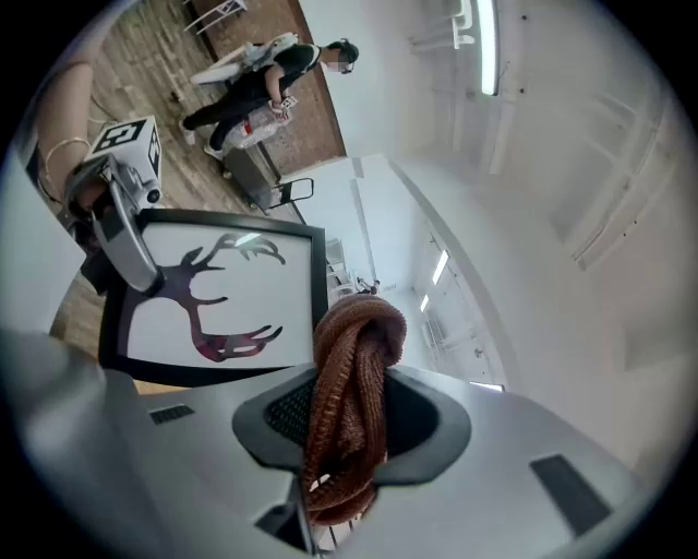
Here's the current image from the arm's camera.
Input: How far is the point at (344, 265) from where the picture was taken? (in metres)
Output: 5.152 metres
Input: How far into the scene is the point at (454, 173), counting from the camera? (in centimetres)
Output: 192.5 centimetres
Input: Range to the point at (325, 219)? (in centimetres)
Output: 402.7 centimetres
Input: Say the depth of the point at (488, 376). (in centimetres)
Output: 293.2 centimetres
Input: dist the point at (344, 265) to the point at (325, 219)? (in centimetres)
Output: 160.6 centimetres
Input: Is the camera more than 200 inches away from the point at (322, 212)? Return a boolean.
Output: False
